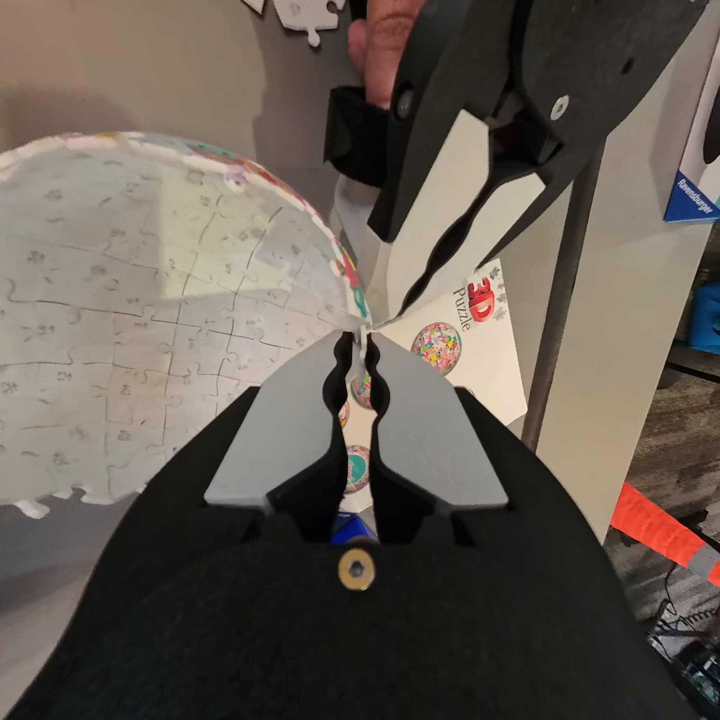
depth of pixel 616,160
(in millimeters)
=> It's about 229 mm away.
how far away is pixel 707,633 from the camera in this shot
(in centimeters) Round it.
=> I'd estimate 286 cm.
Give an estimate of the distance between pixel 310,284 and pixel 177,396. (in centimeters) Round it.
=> About 9 cm, straight-line.
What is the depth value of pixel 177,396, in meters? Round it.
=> It's 0.16 m away.
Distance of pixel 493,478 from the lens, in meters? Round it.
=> It's 0.07 m away.
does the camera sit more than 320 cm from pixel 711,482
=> nope
